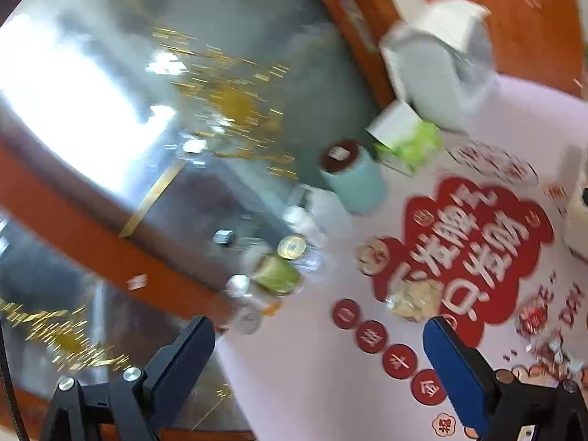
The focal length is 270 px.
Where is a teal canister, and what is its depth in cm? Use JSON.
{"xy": [350, 171], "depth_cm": 45.8}
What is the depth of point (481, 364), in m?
0.071
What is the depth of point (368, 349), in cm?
41.6
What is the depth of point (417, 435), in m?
0.306
